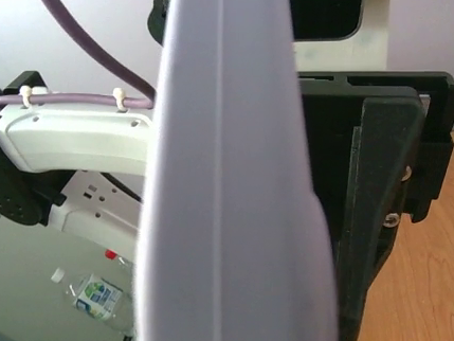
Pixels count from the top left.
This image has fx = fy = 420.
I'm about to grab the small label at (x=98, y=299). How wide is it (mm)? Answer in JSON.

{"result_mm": 76}

